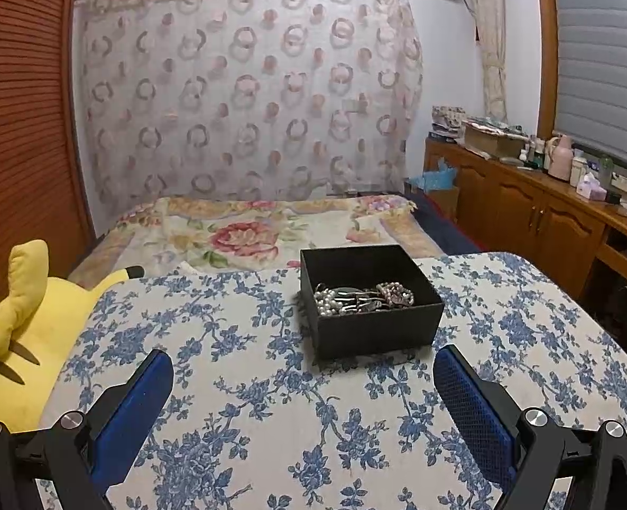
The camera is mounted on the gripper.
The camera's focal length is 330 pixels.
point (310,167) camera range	216.4 cm
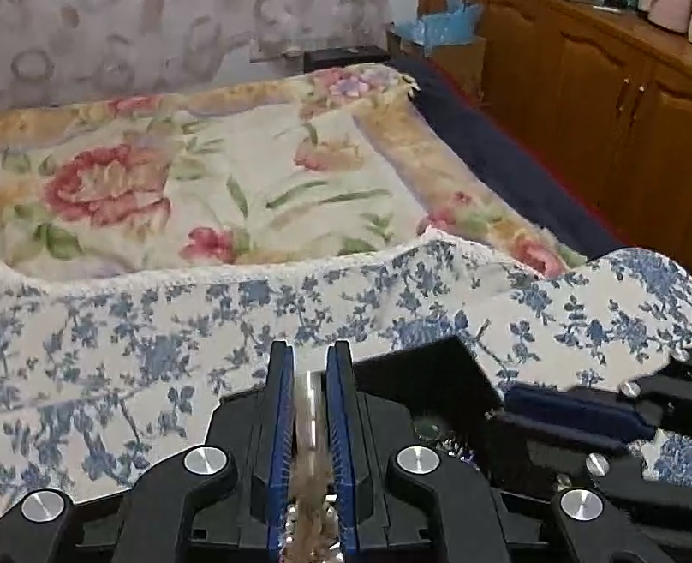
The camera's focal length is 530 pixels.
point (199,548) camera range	6.8 cm
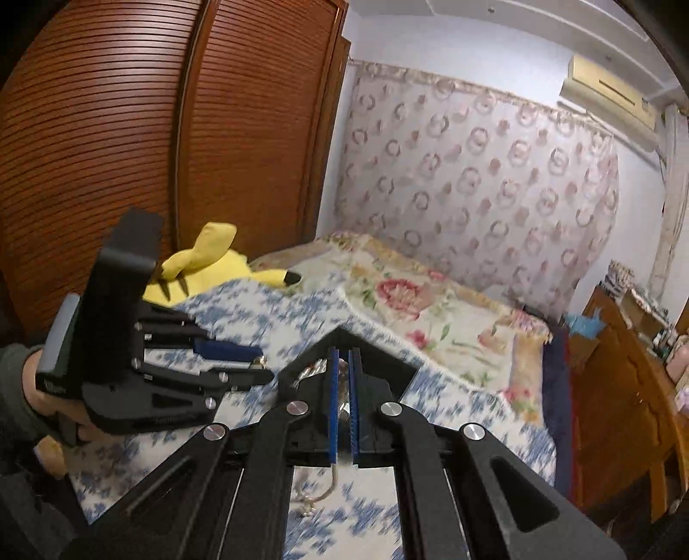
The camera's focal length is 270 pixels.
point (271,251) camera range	131.3 cm
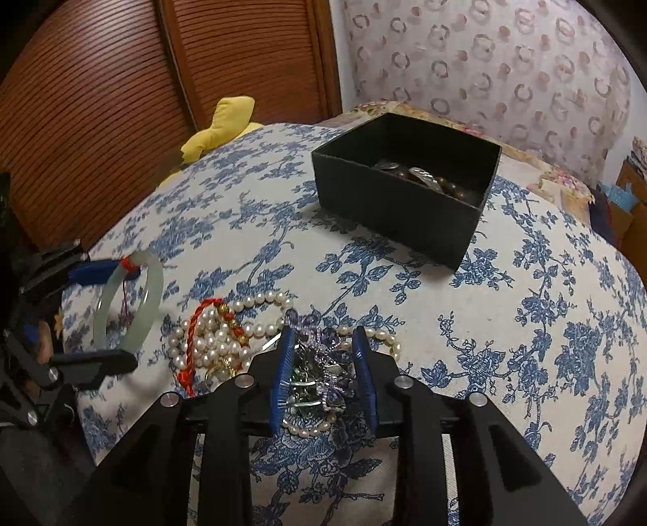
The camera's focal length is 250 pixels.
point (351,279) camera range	16.7 cm
